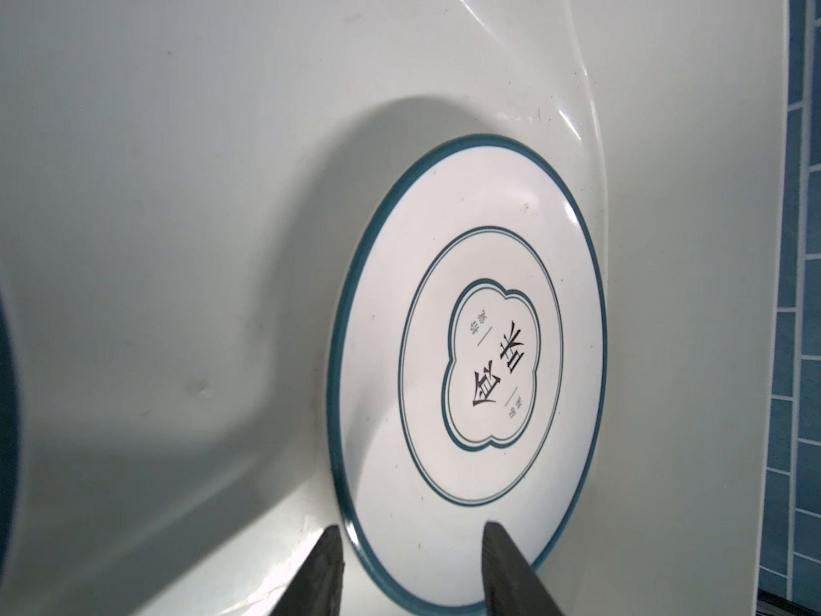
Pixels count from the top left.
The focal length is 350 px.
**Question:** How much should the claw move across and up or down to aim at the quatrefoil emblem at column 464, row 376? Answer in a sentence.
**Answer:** Go 24 millimetres right and 9 millimetres up.

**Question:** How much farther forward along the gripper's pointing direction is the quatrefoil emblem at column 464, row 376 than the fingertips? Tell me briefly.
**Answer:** 61 millimetres forward.

